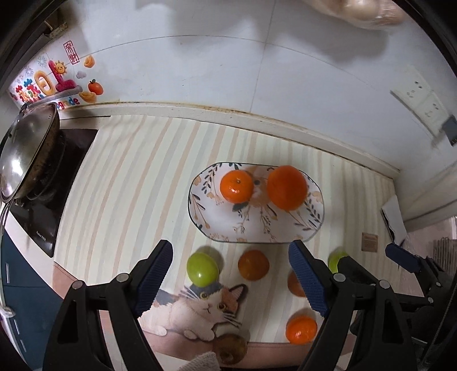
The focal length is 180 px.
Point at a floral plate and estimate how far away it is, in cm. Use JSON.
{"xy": [256, 221], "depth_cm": 33.6}
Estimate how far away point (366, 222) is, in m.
0.358
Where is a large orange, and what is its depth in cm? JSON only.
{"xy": [286, 184], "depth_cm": 29.2}
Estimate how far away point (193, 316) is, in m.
0.269
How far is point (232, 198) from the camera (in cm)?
31.1
